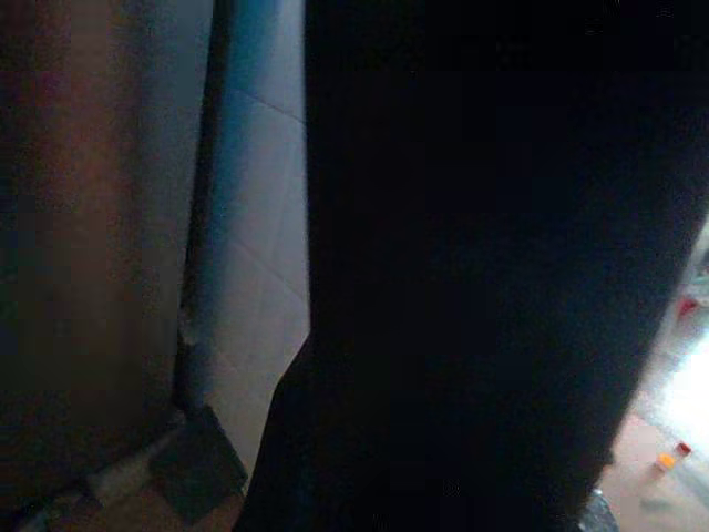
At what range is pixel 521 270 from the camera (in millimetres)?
56

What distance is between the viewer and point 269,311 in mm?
699

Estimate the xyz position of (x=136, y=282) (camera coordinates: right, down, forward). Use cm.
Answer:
(-30.2, 3.1, 62.0)

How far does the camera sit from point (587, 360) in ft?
0.19

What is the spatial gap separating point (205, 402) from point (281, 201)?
0.51m

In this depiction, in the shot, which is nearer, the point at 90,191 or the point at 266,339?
the point at 90,191

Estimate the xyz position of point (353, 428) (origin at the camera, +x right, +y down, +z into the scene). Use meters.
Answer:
(0.000, 0.023, 0.063)

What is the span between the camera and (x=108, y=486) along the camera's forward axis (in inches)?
30.59

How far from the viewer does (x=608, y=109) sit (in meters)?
0.06

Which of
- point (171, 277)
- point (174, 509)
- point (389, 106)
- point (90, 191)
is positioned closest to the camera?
point (389, 106)

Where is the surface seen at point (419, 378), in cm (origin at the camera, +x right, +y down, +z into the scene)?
(0.8, 1.6, 6.0)

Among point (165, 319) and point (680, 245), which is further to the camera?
point (165, 319)

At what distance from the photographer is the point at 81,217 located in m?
0.52

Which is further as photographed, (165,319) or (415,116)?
(165,319)

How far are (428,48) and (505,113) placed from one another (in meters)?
0.01

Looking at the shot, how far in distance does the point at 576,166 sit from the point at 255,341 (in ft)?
2.39

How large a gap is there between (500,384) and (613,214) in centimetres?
2.6

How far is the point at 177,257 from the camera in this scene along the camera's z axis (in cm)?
65.2

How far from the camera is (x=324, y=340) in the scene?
6.0 centimetres

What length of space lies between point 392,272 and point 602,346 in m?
0.03

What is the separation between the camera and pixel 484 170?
5.6cm

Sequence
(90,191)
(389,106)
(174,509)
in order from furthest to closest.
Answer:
(174,509), (90,191), (389,106)

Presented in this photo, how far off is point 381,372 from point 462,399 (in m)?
0.01
